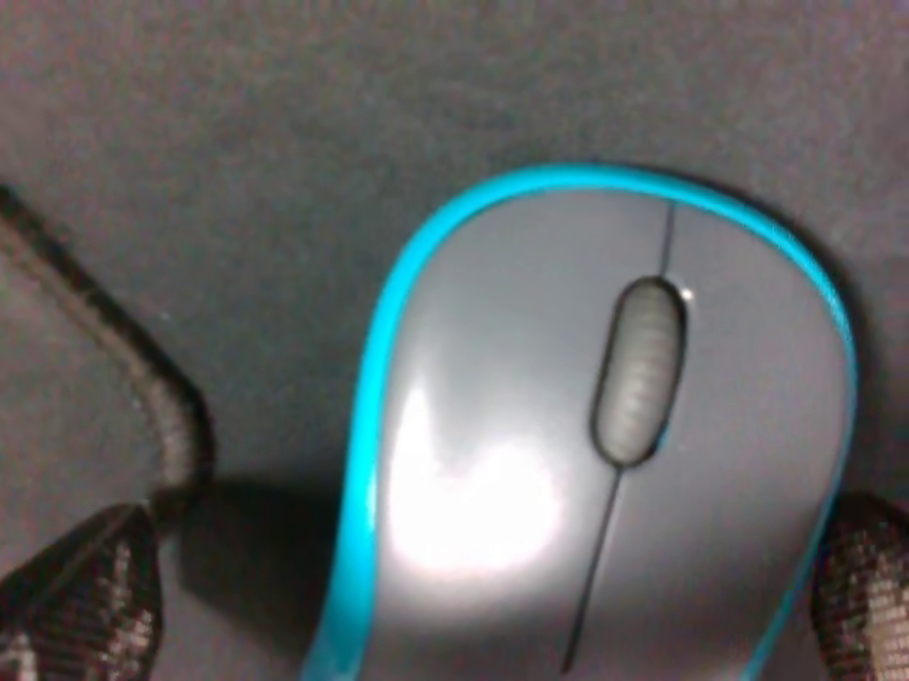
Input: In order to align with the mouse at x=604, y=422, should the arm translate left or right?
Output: right
